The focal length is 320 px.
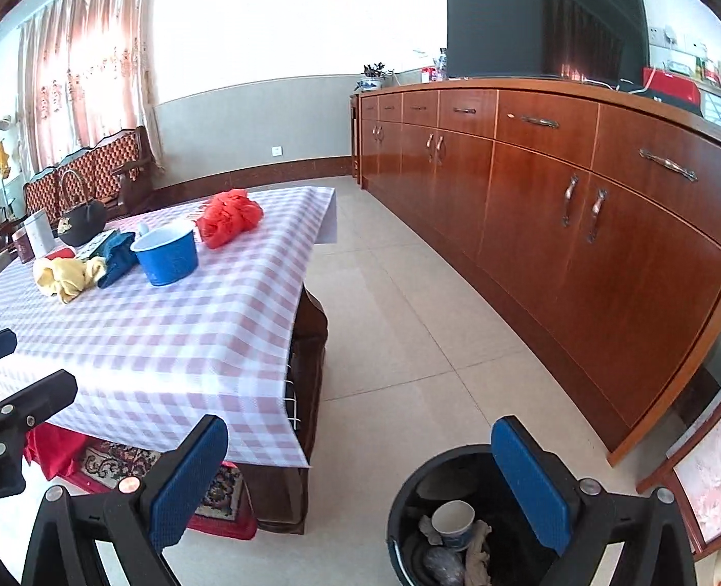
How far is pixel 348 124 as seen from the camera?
8.279ft

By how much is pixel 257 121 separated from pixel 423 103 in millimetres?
1739

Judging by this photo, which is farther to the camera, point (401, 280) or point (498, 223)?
point (401, 280)

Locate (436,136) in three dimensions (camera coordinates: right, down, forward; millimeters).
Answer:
(311, -655, 1168)

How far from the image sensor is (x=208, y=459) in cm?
8.3

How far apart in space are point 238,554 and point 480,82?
139.4 cm

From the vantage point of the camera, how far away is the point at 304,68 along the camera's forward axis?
217.8 centimetres

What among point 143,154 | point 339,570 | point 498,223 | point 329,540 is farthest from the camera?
point 143,154

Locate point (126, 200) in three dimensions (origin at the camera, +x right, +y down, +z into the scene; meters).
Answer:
(-1.688, -0.728, 1.767)

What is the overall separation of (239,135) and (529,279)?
8.330 feet

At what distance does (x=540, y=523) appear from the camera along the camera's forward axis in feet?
0.191

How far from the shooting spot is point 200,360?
21.3 cm

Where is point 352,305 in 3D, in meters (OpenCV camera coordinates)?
(-0.027, 0.043, 1.063)

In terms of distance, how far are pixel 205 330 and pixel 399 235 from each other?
4.623 ft

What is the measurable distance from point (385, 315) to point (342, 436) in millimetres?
461

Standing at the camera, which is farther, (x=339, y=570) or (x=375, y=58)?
(x=375, y=58)

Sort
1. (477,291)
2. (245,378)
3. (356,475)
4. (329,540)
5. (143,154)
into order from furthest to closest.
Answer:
(143,154) > (477,291) > (356,475) > (329,540) > (245,378)

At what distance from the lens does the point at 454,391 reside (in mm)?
746

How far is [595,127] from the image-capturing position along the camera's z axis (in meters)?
0.481

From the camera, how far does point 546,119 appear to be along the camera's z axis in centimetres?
61.5

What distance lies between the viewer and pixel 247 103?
2213 millimetres

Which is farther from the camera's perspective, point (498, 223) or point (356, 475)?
point (498, 223)

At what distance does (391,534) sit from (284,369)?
0.230m
